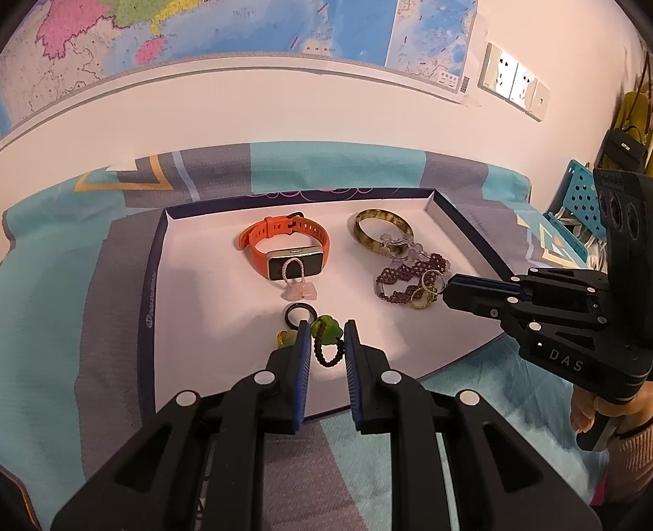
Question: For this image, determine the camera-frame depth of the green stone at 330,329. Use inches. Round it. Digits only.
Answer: 5

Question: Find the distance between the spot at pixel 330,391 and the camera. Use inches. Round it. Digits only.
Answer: 6

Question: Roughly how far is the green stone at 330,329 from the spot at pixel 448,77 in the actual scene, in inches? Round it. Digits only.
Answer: 15

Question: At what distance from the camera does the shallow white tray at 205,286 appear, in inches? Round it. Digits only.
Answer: 7

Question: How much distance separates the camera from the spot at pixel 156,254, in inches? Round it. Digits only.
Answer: 6

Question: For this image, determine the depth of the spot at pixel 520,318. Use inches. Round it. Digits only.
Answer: 4

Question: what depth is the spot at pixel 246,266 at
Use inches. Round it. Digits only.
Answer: 8

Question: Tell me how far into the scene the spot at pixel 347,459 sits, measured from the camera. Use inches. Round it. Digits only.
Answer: 5

